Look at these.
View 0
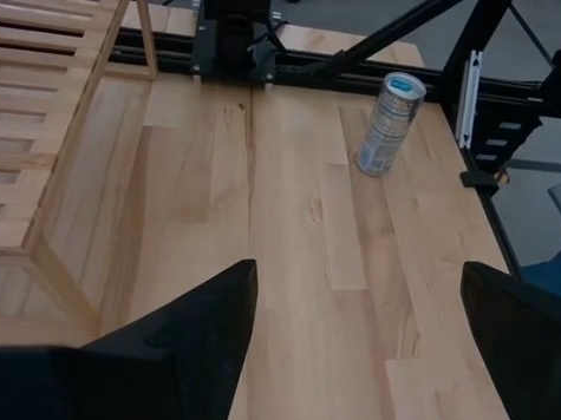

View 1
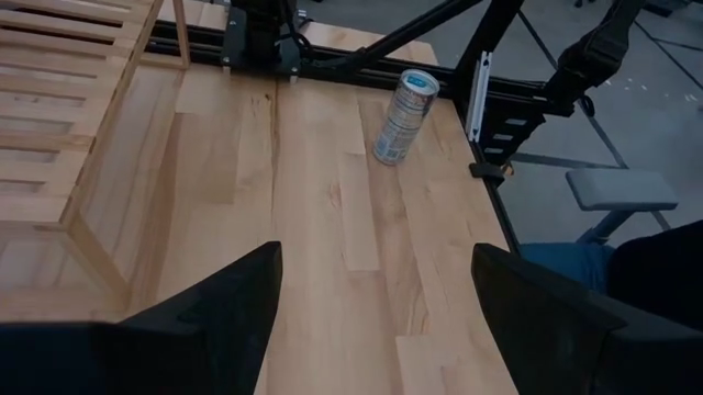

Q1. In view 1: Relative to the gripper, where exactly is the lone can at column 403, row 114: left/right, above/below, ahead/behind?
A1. 54 millimetres right; 2 millimetres up; 385 millimetres forward.

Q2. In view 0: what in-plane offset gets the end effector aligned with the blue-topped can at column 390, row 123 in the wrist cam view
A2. 57 millimetres right; 2 millimetres up.

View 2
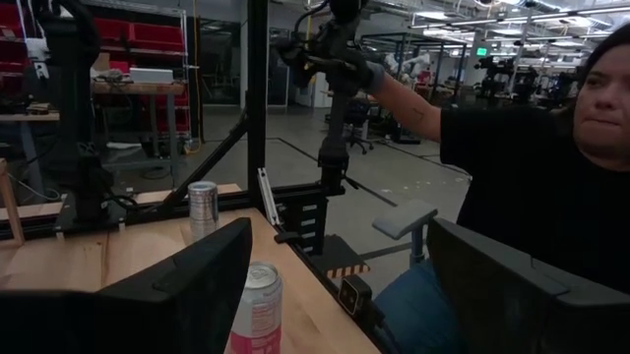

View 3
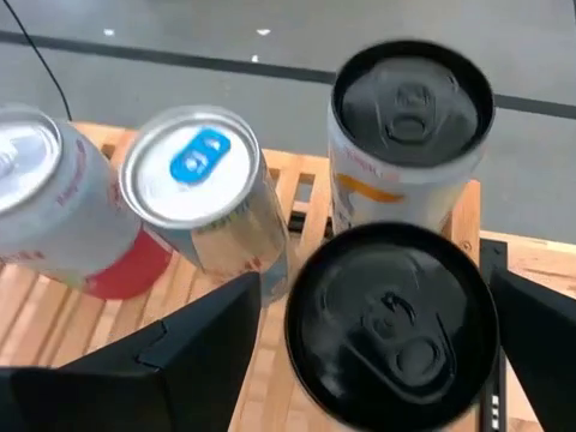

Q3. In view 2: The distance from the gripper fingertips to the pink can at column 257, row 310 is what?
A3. 288 millimetres.

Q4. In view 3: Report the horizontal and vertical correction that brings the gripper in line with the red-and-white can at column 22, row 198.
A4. 139 millimetres left; 9 millimetres up.

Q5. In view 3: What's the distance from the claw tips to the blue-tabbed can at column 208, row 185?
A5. 74 millimetres.

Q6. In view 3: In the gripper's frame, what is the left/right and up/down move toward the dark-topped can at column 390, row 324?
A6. 2 millimetres right; 7 millimetres down.

